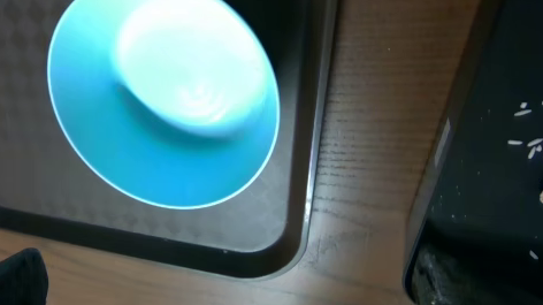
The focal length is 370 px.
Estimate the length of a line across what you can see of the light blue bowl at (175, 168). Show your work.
Actual size ≈ 11.8 cm
Opposite edges: (67, 8), (259, 173)
Size in pixels = √((259 - 67)² + (173 - 8)²) = 253 px
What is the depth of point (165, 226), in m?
0.281
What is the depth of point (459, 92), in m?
0.185
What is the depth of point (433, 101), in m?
0.192
